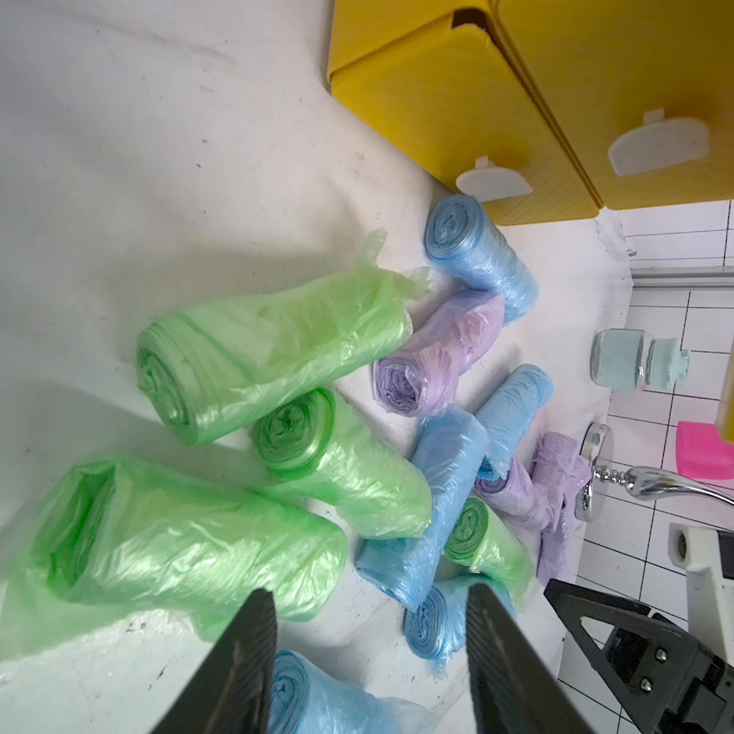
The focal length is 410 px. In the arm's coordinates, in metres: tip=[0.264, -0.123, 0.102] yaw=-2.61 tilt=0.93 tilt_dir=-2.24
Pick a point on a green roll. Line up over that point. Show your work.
Green roll: pixel (167, 547)
Going straight down, the gripper lands at: (219, 518)
Gap right in the picture ≈ -0.017 m
Gap up in the picture ≈ -0.001 m
Picture right, in the arm's axes = (cos(yaw), sin(yaw)) = (cos(-2.61), sin(-2.61)) = (-0.862, -0.507)
Picture up, in the arm's axes = (-sin(yaw), cos(yaw)) = (0.507, -0.862)
Move = gap right × picture right + gap up × picture up = -0.017 × (-0.862, -0.507) + (-0.001) × (0.507, -0.862) = (0.014, 0.009) m
New position = tip + move = (0.264, -0.123) + (0.014, 0.009) = (0.278, -0.114) m
Distance to move = √(0.014² + 0.009²) = 0.017 m
Lined up before the move (within 0.02 m)? 0.017 < 0.02, so yes
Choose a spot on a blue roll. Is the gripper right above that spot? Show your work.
Blue roll: pixel (314, 698)
Going straight down, the gripper lands at: (219, 518)
Gap right in the picture ≈ 0.038 m
Gap up in the picture ≈ -0.092 m
Picture right, in the arm's axes = (cos(yaw), sin(yaw)) = (cos(-2.61), sin(-2.61)) = (-0.862, -0.507)
Picture up, in the arm's axes = (-sin(yaw), cos(yaw)) = (0.507, -0.862)
Move = gap right × picture right + gap up × picture up = 0.038 × (-0.862, -0.507) + (-0.092) × (0.507, -0.862) = (-0.079, 0.060) m
New position = tip + move = (0.264, -0.123) + (-0.079, 0.060) = (0.185, -0.063) m
Distance to move = √((-0.079)² + 0.060²) = 0.099 m
Lined up (within 0.02 m)? 0.099 ≥ 0.02, so no
